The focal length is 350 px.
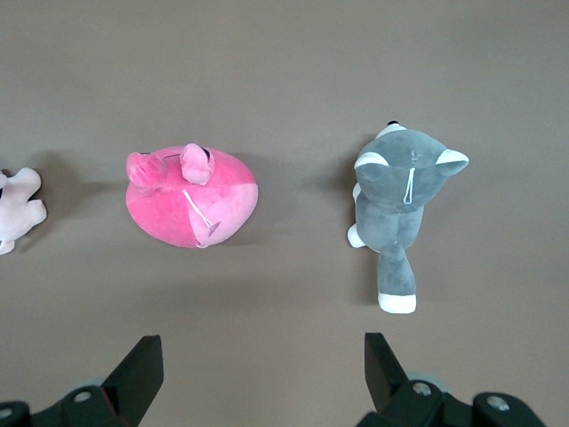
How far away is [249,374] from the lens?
604 millimetres

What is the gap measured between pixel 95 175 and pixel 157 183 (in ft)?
0.821

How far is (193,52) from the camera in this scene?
56.8cm

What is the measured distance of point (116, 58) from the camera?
0.572 m

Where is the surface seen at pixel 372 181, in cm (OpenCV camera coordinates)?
(10.8, -4.2, 43.5)

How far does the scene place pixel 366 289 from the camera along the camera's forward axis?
0.589 meters

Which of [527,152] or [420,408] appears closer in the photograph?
[420,408]

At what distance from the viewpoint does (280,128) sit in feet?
1.883

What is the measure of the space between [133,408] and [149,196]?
350 mm

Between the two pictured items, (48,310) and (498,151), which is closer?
(498,151)

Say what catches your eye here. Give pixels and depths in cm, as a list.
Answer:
- grey-and-white husky plush (400,191): 43.6 cm
- pink toy (192,197): 43.1 cm
- small pale pink-and-white plush (18,209): 54.5 cm

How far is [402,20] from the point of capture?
1.827 feet

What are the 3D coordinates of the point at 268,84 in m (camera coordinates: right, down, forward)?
(-0.029, -0.217, 0.569)

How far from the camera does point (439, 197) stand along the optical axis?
57.5 centimetres

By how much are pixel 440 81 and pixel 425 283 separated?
0.338m

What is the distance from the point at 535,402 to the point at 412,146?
0.522 meters

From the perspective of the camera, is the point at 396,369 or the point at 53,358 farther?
the point at 53,358

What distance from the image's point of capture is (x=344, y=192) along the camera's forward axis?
57.9cm
